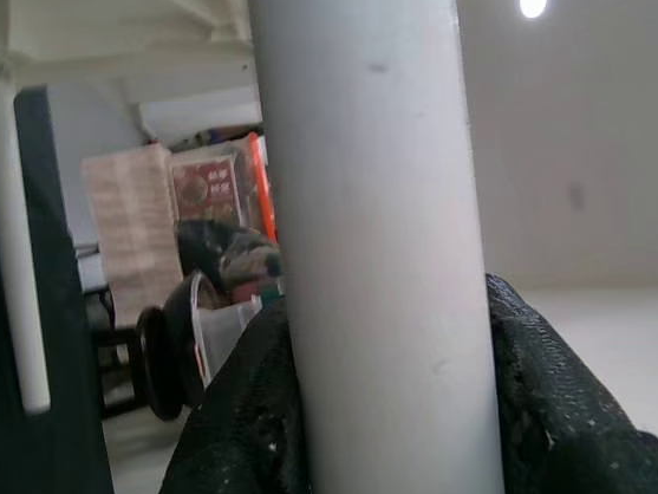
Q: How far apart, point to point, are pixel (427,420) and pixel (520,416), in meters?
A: 0.012 m
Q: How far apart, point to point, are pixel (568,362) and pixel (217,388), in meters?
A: 0.046 m
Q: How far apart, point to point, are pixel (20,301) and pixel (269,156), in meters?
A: 0.585 m
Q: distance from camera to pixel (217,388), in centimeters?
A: 6.5 cm
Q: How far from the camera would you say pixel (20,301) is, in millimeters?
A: 542 mm
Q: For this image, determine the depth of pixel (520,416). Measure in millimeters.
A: 59 mm
